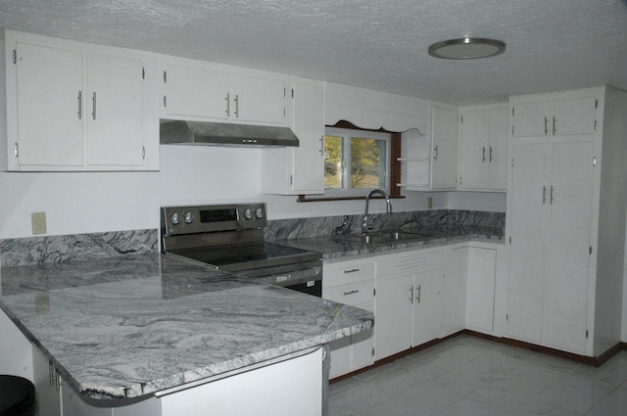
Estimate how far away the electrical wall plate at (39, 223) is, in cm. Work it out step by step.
Edges: (38, 212), (39, 235)
Real size: about 12.6 cm
Size in the image = sqrt((39 - 38)^2 + (235 - 212)^2) = 23 px
Focal length: about 500 px
Depth = focal length * real size / size in the image = 500 * 12.6 / 23 = 273.9 cm
